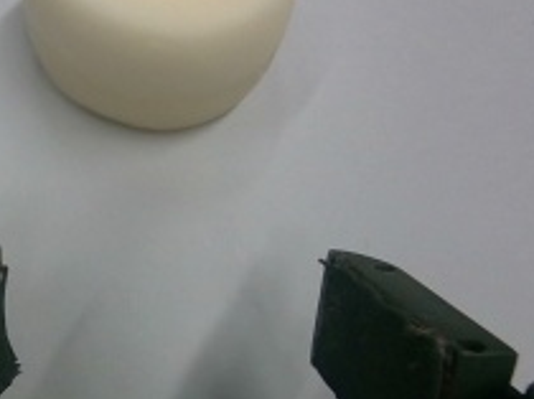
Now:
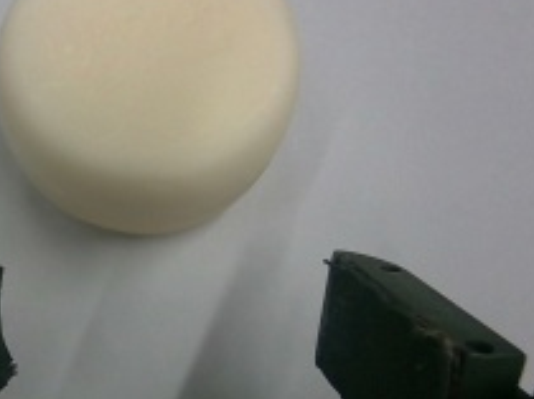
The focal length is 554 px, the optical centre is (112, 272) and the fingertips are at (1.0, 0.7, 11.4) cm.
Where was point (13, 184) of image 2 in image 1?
[29, 74]
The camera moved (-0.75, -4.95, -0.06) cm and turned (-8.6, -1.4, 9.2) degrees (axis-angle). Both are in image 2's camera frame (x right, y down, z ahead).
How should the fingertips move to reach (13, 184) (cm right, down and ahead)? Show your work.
Same point in image 1: (29, 74)
Lens distortion: small
Corrected for the turn = (29, 74) rotated by (8.6, 1.4, -9.2) degrees = (-2, -8)
Disparity in y = -8 - 184 = -192 px
Pixels from centre = -8 - 272 = -280 px
Depth = (focal length · move down - pixels from centre · move ahead) / disparity = (554 · (-4.95) - (-280) · (-0.06)) / (-192) = (-2742.3 - 16.8) / (-192) = -2759.1 / (-192) = 14.4 cm
Right of the camera = (x - centre x) · depth / focal length = (13 - 112) · 14.4 / 554 = -2.6 cm
Down from the camera = (y - centre y) · depth / focal length = (184 - 272) · 14.4 / 554 = -2.3 cm
Offset = (right, down, depth) - fingertips = (-2.6, -2.3, 14.4) - (1.0, 0.7, 11.4) = (-3.6, -3.0, 3.0) cm
Between the fingers? no
